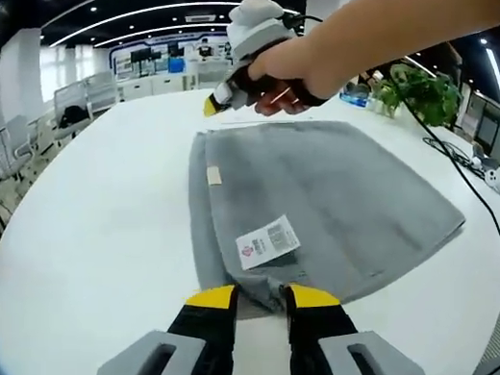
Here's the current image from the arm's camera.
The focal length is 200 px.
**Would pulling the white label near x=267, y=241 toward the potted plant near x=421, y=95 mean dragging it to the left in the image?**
no

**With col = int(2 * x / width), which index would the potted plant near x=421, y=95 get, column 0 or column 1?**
column 1

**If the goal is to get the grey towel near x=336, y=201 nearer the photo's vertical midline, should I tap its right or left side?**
right

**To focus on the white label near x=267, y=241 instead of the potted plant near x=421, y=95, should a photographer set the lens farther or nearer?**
nearer

